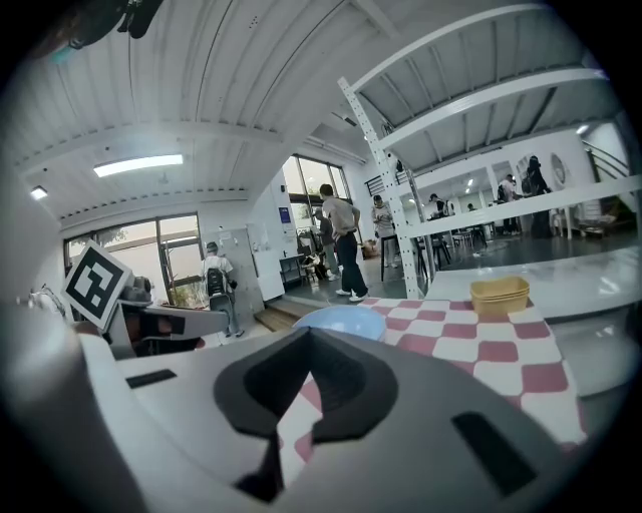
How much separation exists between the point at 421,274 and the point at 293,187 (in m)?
4.216

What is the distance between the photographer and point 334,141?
16.199ft

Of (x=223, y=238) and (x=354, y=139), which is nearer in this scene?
(x=223, y=238)

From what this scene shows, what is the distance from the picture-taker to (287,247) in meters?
3.888

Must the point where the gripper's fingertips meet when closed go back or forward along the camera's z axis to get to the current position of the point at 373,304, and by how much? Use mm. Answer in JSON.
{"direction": "forward", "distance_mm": 468}

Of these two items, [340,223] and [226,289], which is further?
[226,289]

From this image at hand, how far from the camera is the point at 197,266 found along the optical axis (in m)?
2.756

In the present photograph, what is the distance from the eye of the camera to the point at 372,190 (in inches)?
253.92

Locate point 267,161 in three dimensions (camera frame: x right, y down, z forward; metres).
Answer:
(-0.819, -1.685, 2.379)

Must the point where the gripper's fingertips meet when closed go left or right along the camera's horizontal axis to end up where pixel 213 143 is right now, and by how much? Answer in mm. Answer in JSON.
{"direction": "left", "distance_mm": 1397}

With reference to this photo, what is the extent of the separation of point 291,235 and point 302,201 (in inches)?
55.26

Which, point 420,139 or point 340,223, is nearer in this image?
point 420,139

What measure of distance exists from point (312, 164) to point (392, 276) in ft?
16.347

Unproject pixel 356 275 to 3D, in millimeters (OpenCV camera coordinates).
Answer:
(537, 232, 1844)

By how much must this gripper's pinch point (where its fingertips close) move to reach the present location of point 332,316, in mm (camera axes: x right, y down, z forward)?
(70, 146, 377)

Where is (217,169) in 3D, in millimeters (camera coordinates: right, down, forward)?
(-1708, -1543, 2214)

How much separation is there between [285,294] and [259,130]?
3.019 meters

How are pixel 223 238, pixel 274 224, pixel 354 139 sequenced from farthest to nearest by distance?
pixel 354 139 → pixel 274 224 → pixel 223 238

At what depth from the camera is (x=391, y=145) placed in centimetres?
55.2

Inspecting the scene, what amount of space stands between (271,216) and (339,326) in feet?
12.073

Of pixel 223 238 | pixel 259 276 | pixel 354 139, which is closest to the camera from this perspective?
pixel 223 238

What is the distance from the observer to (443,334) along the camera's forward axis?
268 mm

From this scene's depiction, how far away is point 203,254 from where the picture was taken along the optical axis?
283.9cm

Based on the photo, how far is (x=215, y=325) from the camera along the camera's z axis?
15.3 cm

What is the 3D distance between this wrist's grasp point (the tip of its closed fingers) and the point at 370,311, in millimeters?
387

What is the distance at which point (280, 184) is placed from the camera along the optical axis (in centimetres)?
404.5

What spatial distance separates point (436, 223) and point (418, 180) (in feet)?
20.722
